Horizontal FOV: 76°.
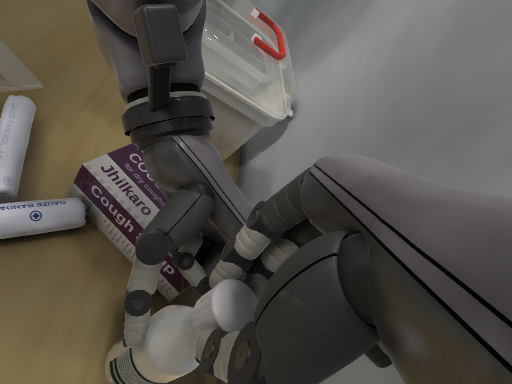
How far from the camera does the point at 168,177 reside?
8.63 inches

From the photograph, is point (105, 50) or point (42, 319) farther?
point (42, 319)

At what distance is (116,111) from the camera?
1.340 feet

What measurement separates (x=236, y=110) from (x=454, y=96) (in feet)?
0.781

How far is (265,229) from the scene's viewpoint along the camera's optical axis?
0.517ft

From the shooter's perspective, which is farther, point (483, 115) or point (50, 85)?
point (50, 85)

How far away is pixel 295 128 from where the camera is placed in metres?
0.411

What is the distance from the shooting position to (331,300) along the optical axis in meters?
0.074

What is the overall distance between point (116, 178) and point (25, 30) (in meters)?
0.254

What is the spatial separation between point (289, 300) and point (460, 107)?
208 mm

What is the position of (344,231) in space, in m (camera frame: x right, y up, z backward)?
(0.023, -0.010, -0.086)

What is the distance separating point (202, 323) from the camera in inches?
6.10

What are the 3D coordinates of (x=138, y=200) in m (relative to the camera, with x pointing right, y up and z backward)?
(-0.106, -0.008, -0.295)

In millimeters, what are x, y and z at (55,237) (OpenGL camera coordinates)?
(-173, -39, -282)

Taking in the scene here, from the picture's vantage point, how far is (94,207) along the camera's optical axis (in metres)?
0.299

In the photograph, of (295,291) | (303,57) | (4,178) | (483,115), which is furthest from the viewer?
(303,57)

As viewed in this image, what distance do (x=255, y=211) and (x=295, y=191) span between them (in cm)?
3.3

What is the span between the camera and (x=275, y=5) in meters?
0.817

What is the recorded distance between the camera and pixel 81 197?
0.987 ft

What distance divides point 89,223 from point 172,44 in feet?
0.711

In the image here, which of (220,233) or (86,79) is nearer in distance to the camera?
(220,233)

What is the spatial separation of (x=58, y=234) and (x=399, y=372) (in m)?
0.299

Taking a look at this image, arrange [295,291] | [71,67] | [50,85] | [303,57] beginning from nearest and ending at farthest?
[295,291] < [50,85] < [71,67] < [303,57]
